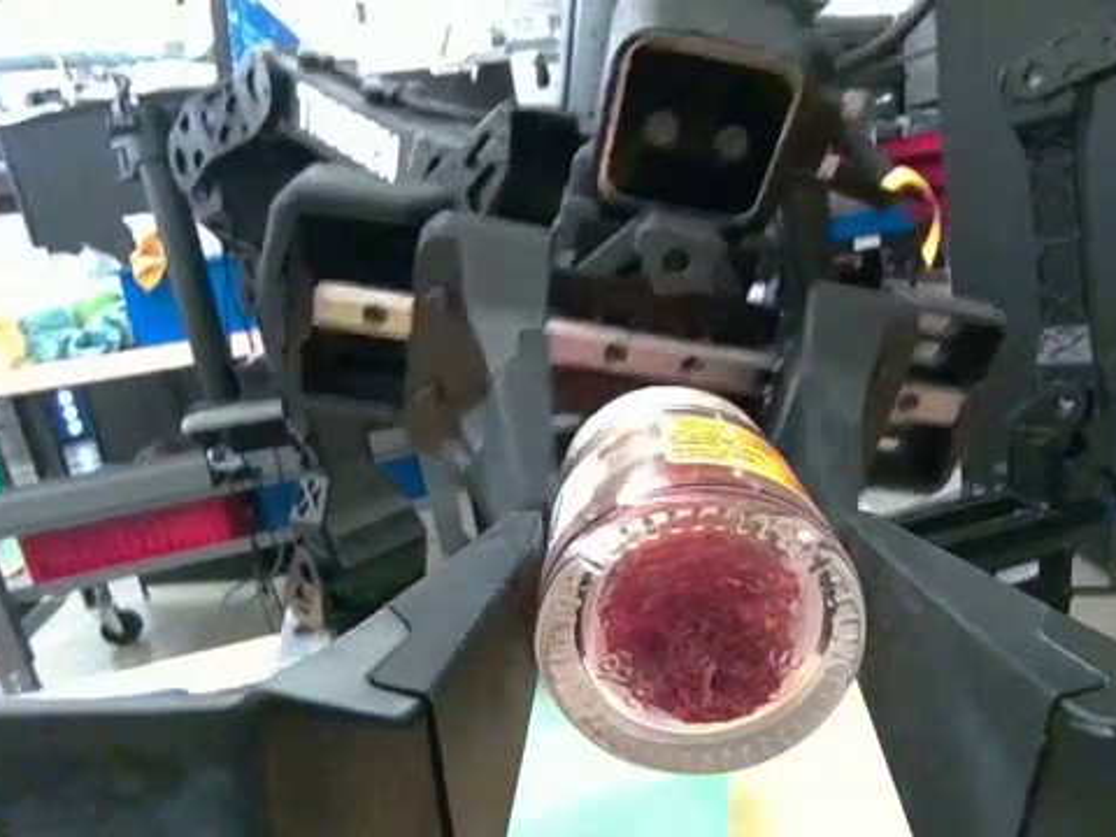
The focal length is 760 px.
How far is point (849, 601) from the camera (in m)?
0.086
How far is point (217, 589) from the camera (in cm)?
280.2
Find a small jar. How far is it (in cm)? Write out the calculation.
Position in the image: (700, 596)
Endpoints: (547, 680), (807, 500)
Apparent span = √((807 - 547)² + (680 - 500)²) = 316 px
Actual span ≈ 3.6 cm
Distance from the camera = focal length · actual span / apparent span = 760 · 3.6 / 316 = 8.7 cm
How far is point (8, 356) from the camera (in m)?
1.826
